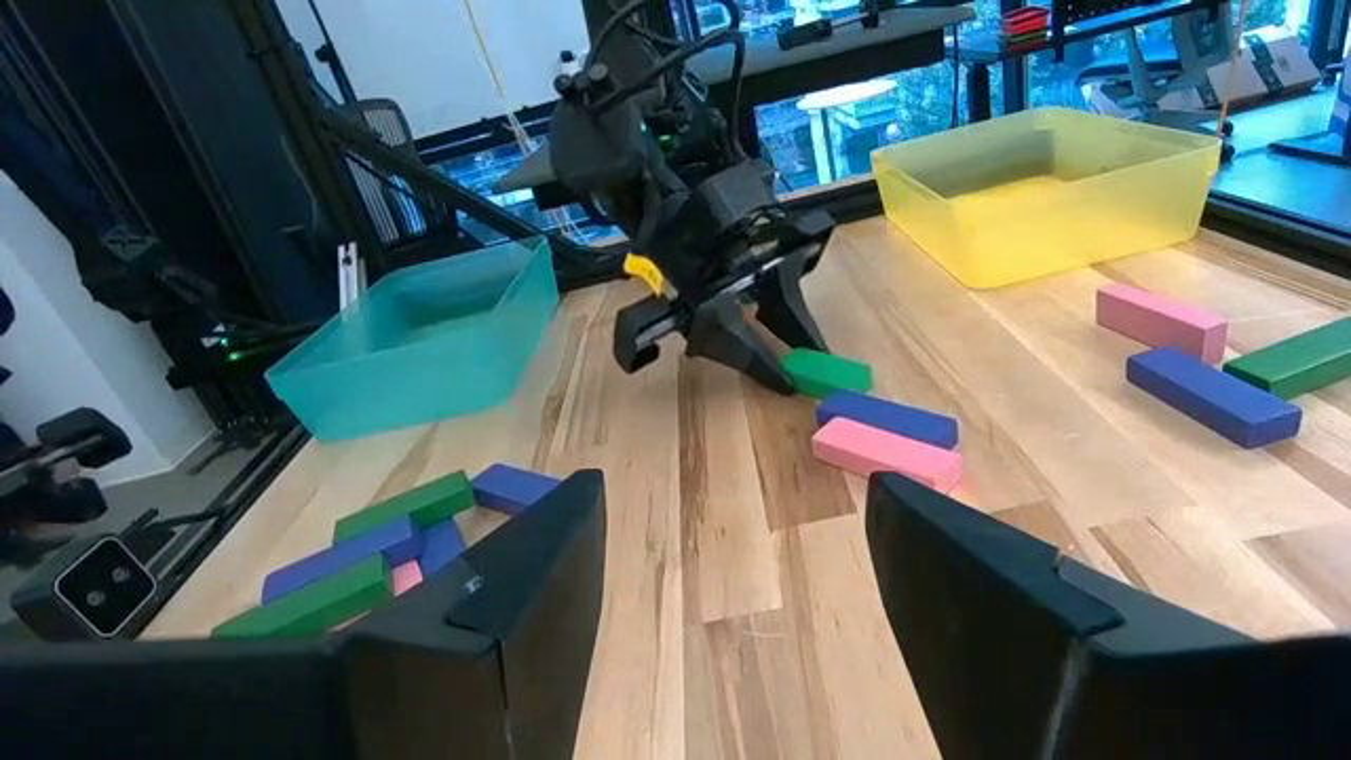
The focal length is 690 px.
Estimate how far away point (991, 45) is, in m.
2.347
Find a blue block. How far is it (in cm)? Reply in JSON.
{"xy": [1254, 419], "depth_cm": 30.0}
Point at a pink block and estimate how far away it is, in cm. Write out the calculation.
Pixel: (1155, 319)
Edges: (1097, 301), (1224, 343)
Size in pixels = √((1224 - 1097)² + (343 - 301)²) = 134 px
Actual size ≈ 7.3 cm
Depth = focal length · actual size / size in pixels = 690 · 7.3 / 134 = 37.6 cm
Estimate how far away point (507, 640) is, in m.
0.060
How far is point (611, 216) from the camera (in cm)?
46.0
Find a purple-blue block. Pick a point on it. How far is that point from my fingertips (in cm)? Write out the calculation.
Where the fingertips would meet: at (758, 497), depth ≈ 10.9 cm
Purple-blue block: at (391, 539), depth ≈ 35.2 cm
Ahead = object depth - fingertip depth = 35.2 - 10.9 = 24.3 cm
Right of the fingertips ≈ -16.6 cm
Down from the fingertips ≈ 6.4 cm
Total distance = √(ahead² + right² + down²) = √(24.3² + (-16.6)² + 6.4²) = 30.1 cm
